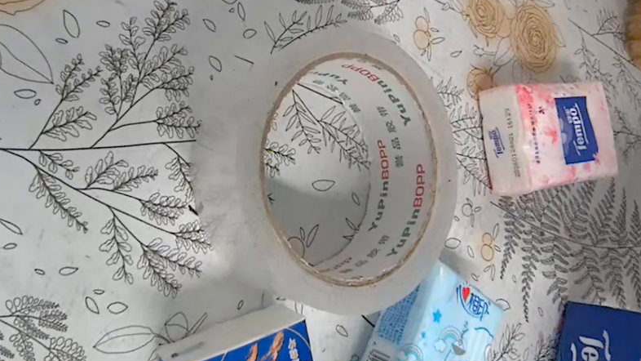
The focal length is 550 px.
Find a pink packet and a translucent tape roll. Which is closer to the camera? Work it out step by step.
Pink packet: pixel (545, 122), depth ≈ 27.9 cm
Translucent tape roll: pixel (344, 95), depth ≈ 25.1 cm
Comparison: 25.1 < 27.9
Closer to the camera: translucent tape roll
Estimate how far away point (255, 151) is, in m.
0.184
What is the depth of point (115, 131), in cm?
20.6
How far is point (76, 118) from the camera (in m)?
0.199
